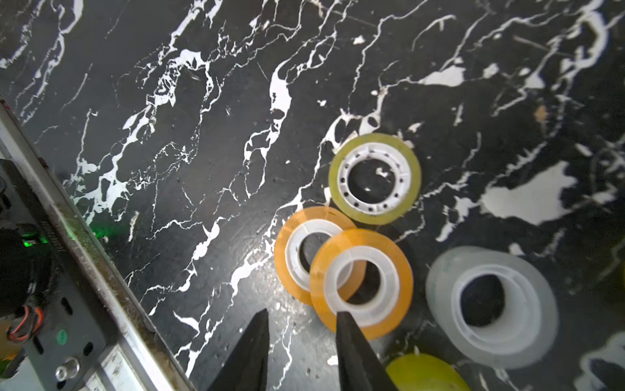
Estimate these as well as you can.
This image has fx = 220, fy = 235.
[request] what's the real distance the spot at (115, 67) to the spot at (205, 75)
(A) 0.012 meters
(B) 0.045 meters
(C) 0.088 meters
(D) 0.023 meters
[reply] (C) 0.088 meters
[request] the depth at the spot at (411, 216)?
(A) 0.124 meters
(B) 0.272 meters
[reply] (A) 0.124 meters
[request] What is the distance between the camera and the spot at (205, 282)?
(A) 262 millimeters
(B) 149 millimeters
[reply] (B) 149 millimeters
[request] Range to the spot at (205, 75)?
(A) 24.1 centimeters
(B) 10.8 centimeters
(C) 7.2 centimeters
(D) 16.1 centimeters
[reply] (D) 16.1 centimeters
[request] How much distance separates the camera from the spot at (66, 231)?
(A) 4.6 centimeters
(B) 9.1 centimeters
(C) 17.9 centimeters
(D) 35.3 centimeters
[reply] (C) 17.9 centimeters
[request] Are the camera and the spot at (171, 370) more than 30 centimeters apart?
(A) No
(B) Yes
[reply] (A) No
